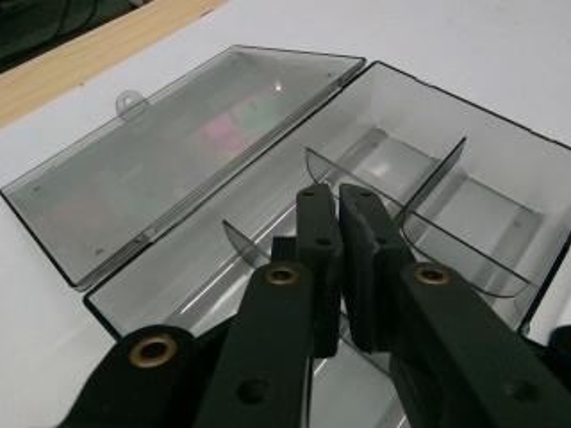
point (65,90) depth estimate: 312 millimeters
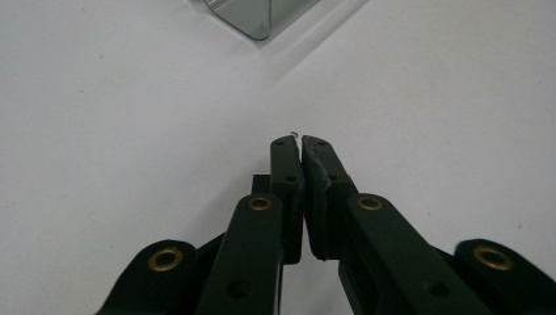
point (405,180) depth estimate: 143 millimeters
